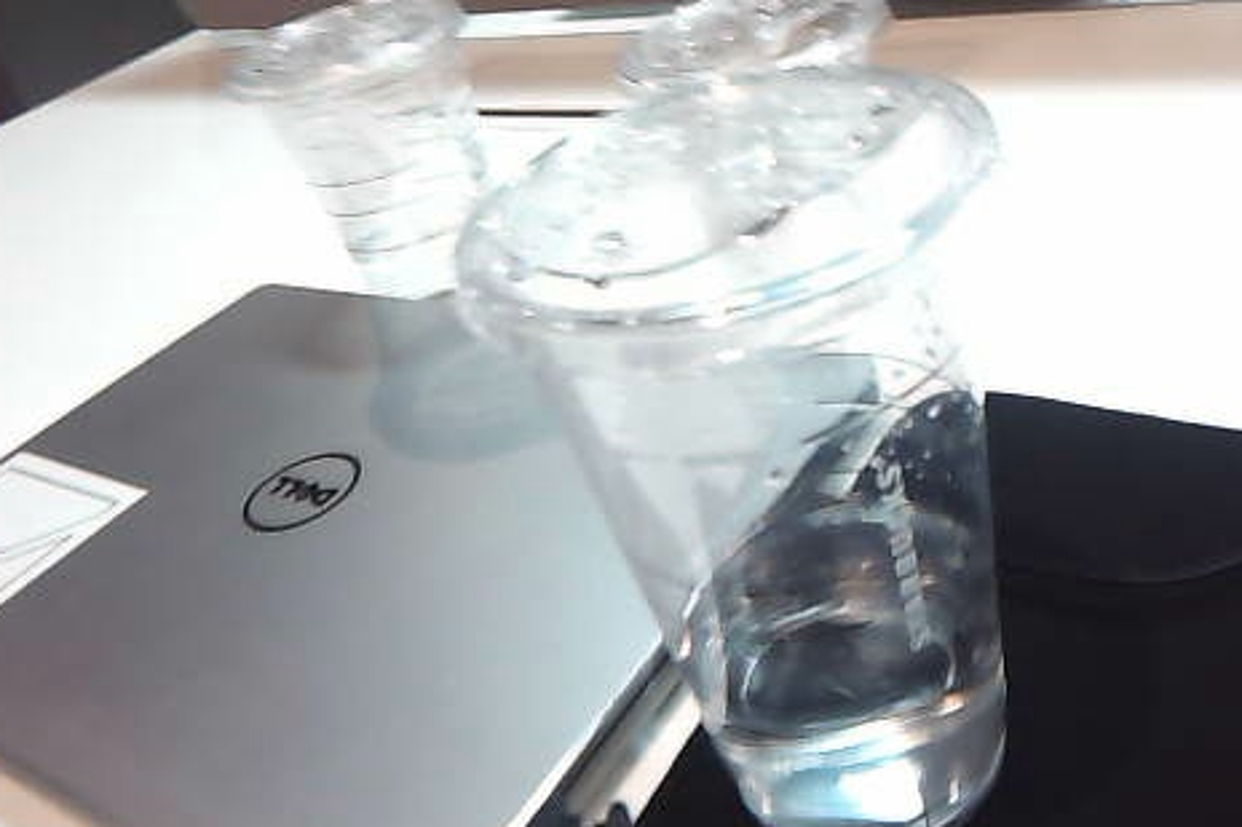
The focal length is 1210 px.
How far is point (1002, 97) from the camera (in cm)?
59.1
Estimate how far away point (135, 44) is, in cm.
116.6
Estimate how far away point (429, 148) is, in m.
0.492
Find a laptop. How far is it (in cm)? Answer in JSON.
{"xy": [295, 606], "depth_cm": 35.9}
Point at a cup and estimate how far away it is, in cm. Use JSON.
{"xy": [705, 266], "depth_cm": 18.2}
